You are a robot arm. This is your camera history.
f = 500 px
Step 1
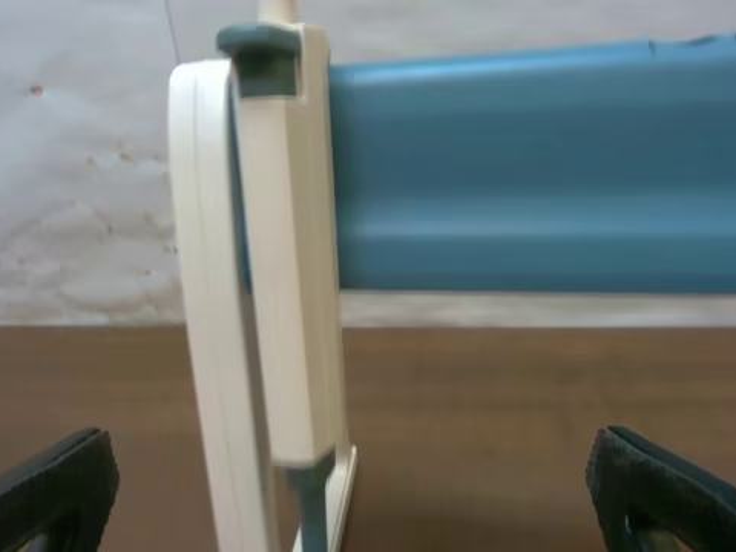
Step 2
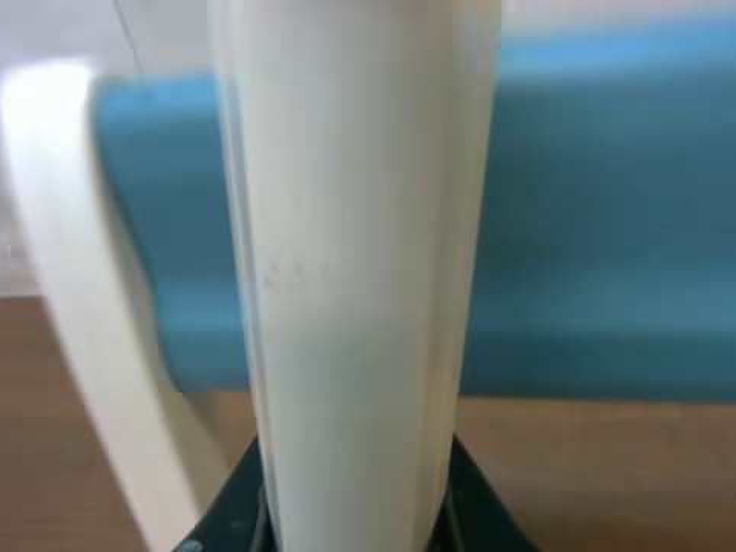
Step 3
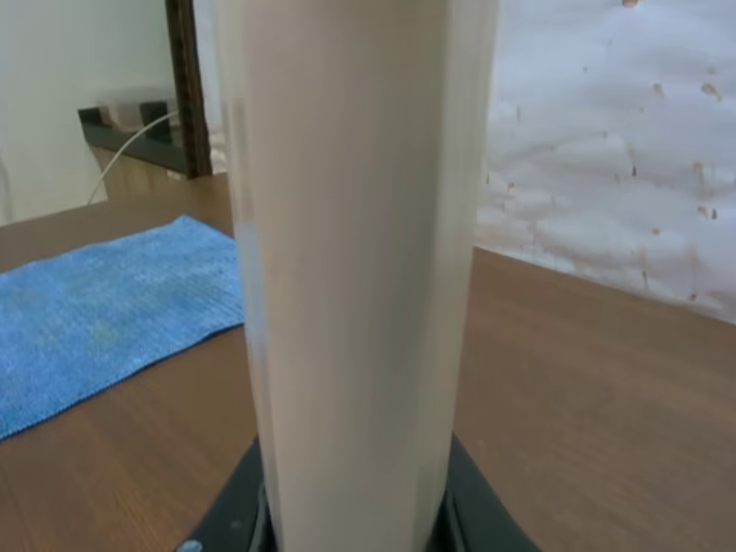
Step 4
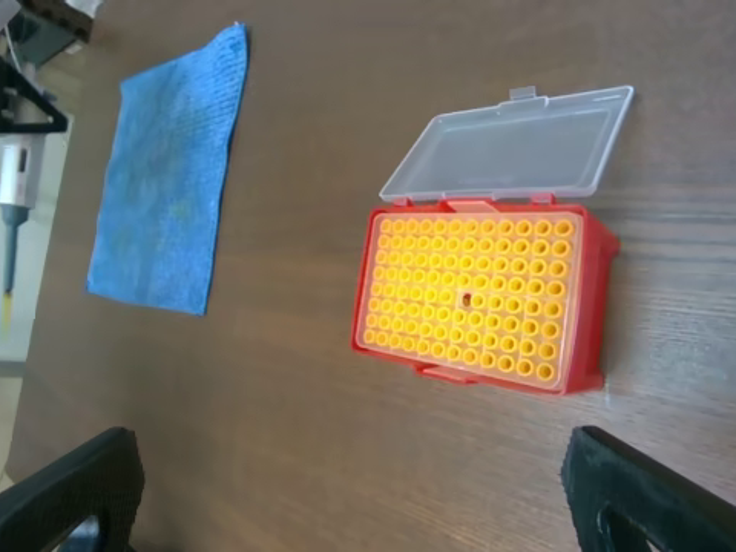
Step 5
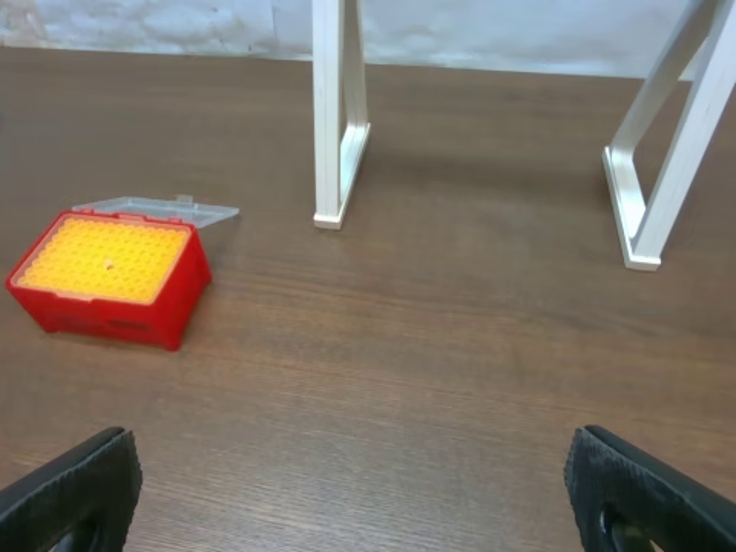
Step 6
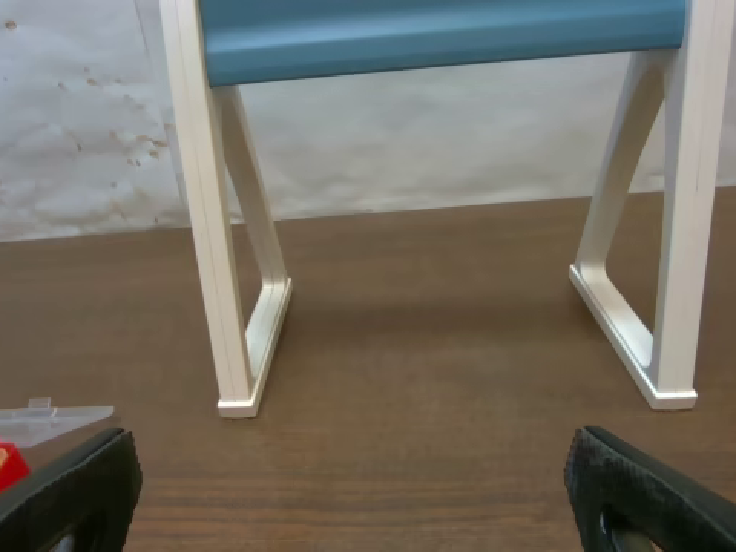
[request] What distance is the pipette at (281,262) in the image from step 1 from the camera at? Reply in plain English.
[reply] It's about 0.151 m away.
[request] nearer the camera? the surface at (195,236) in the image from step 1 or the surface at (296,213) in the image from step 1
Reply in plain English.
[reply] The nearer one is the surface at (296,213) in the image from step 1.
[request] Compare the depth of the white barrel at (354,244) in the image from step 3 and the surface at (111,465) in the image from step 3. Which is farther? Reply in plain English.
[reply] The surface at (111,465) in the image from step 3 is more distant.
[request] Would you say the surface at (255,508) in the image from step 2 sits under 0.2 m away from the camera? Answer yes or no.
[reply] Yes
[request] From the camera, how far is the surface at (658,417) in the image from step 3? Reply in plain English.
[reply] Estimated at 0.332 m.
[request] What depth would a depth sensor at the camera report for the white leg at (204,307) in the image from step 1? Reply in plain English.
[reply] It's about 0.175 m away.
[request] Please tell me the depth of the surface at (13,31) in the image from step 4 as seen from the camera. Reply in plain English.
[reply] Around 1.177 m.
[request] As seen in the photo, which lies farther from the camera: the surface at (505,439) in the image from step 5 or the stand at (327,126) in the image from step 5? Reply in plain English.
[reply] I'd go with the stand at (327,126) in the image from step 5.
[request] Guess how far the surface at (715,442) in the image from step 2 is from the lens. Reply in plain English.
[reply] Approximately 0.306 m.
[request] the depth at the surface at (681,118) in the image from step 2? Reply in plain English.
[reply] Close to 0.076 m.
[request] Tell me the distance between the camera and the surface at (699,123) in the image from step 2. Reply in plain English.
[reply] It's about 0.077 m away.
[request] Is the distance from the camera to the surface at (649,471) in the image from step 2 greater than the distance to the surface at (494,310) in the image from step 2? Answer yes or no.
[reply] Yes
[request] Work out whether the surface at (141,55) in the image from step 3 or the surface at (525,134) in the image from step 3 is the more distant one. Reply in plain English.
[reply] The farther one is the surface at (141,55) in the image from step 3.
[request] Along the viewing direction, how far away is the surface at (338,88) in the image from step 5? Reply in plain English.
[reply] Its depth is about 0.404 m.
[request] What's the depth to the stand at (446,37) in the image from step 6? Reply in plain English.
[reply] Looks like 0.272 m.
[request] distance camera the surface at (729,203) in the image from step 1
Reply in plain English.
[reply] Depth: 0.145 m.
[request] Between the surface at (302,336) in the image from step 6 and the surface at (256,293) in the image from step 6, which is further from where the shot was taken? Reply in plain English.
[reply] The surface at (256,293) in the image from step 6 is further away.
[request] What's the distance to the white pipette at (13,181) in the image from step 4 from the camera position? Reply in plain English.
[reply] 0.479 m, roughly.
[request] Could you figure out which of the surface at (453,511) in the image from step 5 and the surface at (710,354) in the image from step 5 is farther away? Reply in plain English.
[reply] Looks like the surface at (710,354) in the image from step 5.
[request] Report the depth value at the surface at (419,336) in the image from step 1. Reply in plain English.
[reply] That's 0.488 m.
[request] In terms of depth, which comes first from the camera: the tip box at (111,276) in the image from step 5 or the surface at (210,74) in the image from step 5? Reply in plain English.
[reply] That's the tip box at (111,276) in the image from step 5.
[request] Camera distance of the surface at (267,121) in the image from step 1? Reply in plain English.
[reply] That's 0.136 m.
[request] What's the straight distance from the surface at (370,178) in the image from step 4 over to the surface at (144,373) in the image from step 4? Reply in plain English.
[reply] Around 0.355 m, point to point.
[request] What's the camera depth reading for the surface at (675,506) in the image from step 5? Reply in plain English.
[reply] Roughly 0.069 m.
